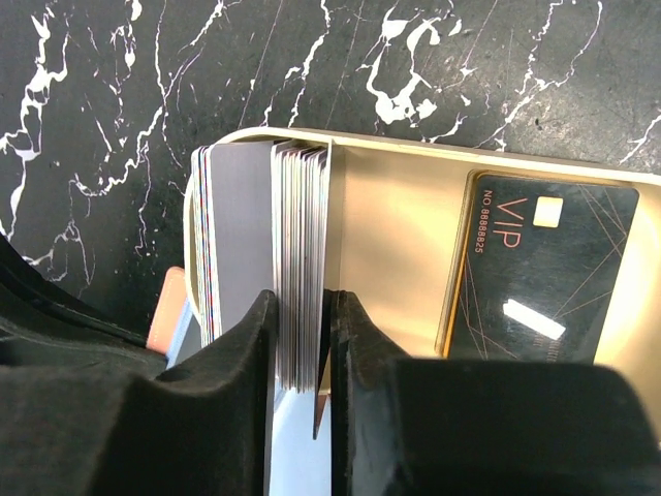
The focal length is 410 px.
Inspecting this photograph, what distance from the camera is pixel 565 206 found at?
0.148 m

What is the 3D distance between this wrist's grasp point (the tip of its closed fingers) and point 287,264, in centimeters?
2.1

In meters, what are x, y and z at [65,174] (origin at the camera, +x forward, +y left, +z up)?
(0.235, 0.155, 0.045)

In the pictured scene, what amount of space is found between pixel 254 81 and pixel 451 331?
0.142 m

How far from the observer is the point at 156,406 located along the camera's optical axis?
3.3 cm

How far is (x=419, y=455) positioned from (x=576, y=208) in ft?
0.483

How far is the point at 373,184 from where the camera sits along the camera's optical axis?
17.6cm

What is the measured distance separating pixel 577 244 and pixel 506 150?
4.5cm

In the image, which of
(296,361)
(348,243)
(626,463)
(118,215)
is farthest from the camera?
(118,215)

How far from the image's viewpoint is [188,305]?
0.705 feet

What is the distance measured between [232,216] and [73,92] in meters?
0.150

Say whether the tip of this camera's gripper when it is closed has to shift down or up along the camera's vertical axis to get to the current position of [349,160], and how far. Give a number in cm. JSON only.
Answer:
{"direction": "up", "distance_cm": 5.6}

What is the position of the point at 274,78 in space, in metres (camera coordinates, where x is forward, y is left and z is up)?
(0.181, 0.025, 0.078)

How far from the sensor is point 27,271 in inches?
7.75

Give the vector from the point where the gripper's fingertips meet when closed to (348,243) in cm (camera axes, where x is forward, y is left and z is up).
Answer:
(3.8, -1.6, 2.1)

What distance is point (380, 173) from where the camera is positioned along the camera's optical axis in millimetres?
174

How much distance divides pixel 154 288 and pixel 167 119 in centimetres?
9.7

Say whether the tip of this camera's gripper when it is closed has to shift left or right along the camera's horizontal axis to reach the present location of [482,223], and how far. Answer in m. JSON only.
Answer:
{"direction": "right", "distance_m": 0.068}

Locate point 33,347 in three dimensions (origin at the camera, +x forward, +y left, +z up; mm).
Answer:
(186, 138, -44)

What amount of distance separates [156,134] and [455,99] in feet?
0.484

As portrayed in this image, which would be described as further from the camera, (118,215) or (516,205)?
(118,215)

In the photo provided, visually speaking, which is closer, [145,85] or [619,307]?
[619,307]

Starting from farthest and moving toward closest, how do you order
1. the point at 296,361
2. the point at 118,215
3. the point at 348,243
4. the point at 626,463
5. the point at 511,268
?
the point at 118,215 → the point at 348,243 → the point at 511,268 → the point at 296,361 → the point at 626,463

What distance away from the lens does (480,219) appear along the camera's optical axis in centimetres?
15.9

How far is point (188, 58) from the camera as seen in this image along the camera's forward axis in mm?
191

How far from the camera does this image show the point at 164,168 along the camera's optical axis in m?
0.212

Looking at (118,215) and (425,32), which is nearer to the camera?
(425,32)
